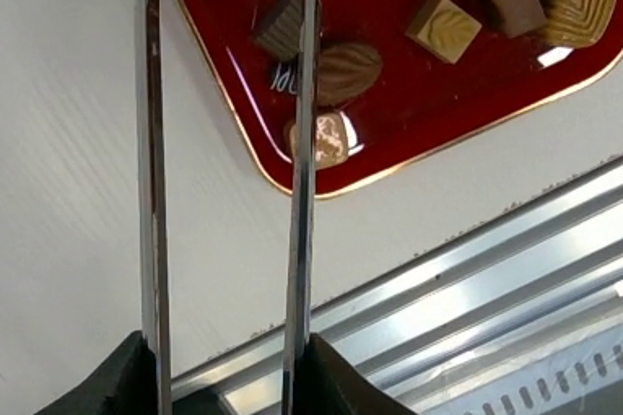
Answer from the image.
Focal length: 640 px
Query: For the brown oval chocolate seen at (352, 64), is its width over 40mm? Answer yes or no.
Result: no
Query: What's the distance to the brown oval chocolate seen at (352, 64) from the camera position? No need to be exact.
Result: about 0.25m
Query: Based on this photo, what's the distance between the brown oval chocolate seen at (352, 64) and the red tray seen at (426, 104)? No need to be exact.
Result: about 0.05m
